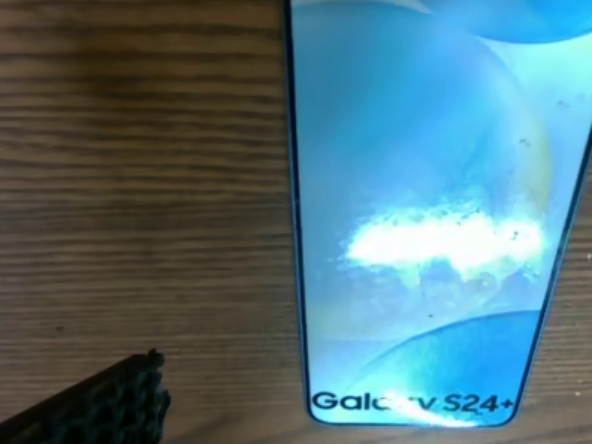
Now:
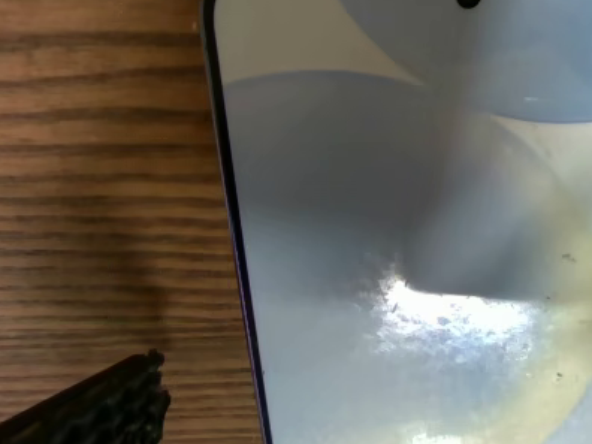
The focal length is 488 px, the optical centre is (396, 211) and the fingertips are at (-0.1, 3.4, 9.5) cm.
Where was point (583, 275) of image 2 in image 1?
[534, 157]
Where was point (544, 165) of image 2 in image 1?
[511, 73]
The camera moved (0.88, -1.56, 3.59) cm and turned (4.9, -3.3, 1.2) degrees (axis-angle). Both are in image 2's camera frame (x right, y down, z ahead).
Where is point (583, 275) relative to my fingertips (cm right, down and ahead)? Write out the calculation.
Match in image 1: (534, 157)
Lens distortion: small
With the camera's turn undone = (534, 157) rotated by (-4.9, 3.3, -1.2) degrees = (563, 195)
Shift in y = 195 − 275 = -80 px
Pixels from centre = 195 − 211 = -16 px
Depth = (focal length × move down − pixels from centre × move ahead) ÷ shift = (488 × (-1.56) − (-16) × 3.59) ÷ (-80) = (-761.28 − (-57.44)) ÷ (-80) = -703.84 ÷ (-80) = 8.8 cm
Right of the camera = (x − centre x) × depth ÷ focal length = (583 − 396) × 8.8 ÷ 488 = 3.4 cm
Down from the camera = (y − centre y) × depth ÷ focal length = (275 − 211) × 8.8 ÷ 488 = 1.2 cm
Offset = (right, down, depth) − fingertips = (3.4, 1.2, 8.8) − (-0.1, 3.4, 9.5) = (3.5, -2.2, -0.7) cm
Between the fingers? no
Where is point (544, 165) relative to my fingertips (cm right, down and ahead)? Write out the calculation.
Match in image 1: (511, 73)
Lens distortion: small
With the camera's turn undone = (511, 73) rotated by (-4.9, 3.3, -1.2) degrees = (536, 113)
Shift in y = 113 − 165 = -52 px
Pixels from centre = 113 − 211 = -98 px
Depth = (focal length × move down − pixels from centre × move ahead) ÷ shift = (488 × (-1.56) − (-98) × 3.59) ÷ (-52) = (-761.28 − (-351.82)) ÷ (-52) = -409.46 ÷ (-52) = 7.9 cm
Right of the camera = (x − centre x) × depth ÷ focal length = (544 − 396) × 7.9 ÷ 488 = 2.4 cm
Down from the camera = (y − centre y) × depth ÷ focal length = (165 − 211) × 7.9 ÷ 488 = -0.7 cm
Offset = (right, down, depth) − fingertips = (2.4, -0.7, 7.9) − (-0.1, 3.4, 9.5) = (2.5, -4.1, -1.6) cm
Between the fingers? no
